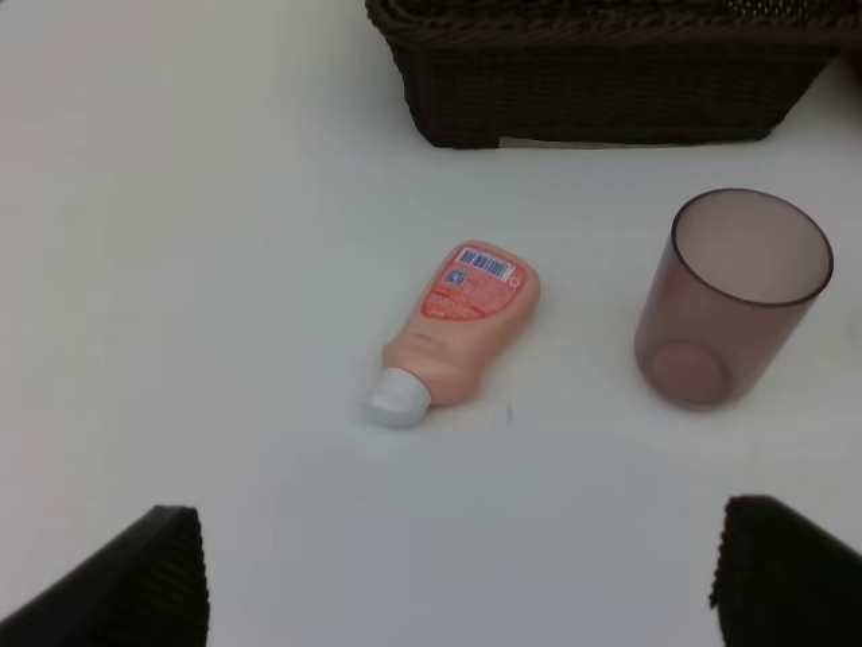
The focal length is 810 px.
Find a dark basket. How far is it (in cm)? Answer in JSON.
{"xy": [606, 69], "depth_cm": 47.2}
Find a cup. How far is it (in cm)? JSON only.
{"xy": [727, 298], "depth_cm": 34.6}
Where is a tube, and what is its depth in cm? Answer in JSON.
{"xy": [458, 328], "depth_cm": 41.4}
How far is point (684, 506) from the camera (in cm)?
39.4
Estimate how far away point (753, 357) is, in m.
0.379
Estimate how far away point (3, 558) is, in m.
0.370
